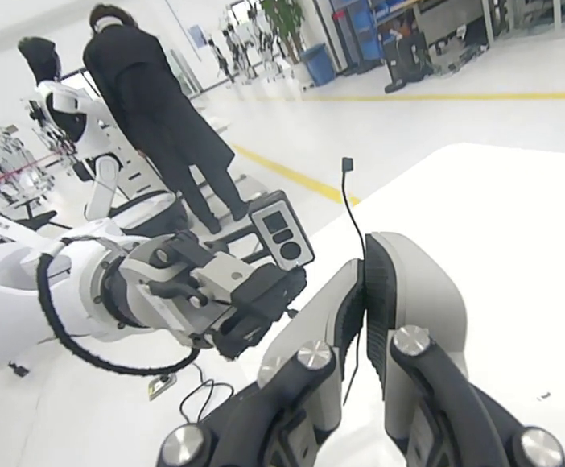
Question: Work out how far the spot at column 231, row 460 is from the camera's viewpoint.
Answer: Somewhere near 65 millimetres.

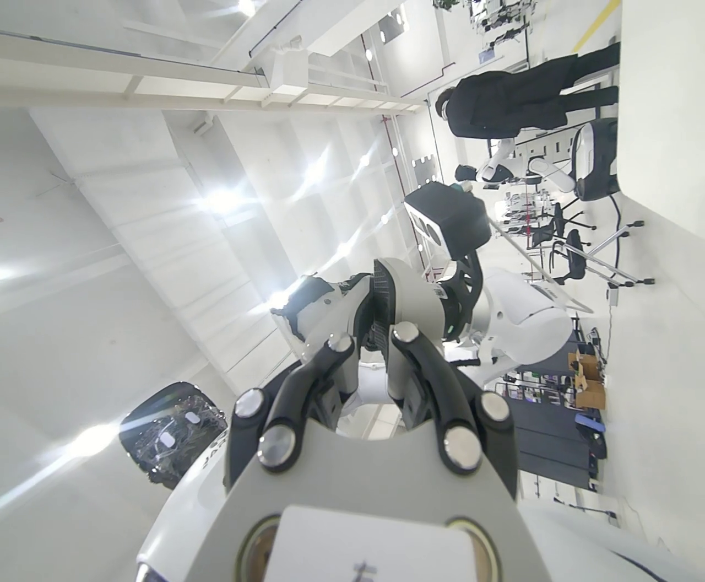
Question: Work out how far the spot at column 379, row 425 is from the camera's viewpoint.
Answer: Somewhere near 5998 millimetres.

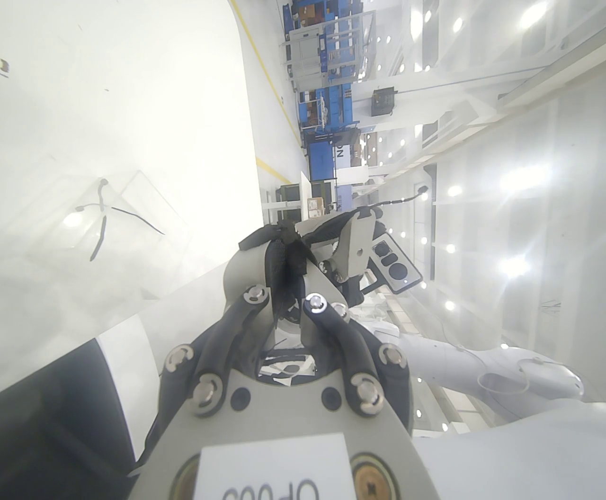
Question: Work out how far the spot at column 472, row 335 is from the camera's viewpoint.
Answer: Somewhere near 4511 millimetres.

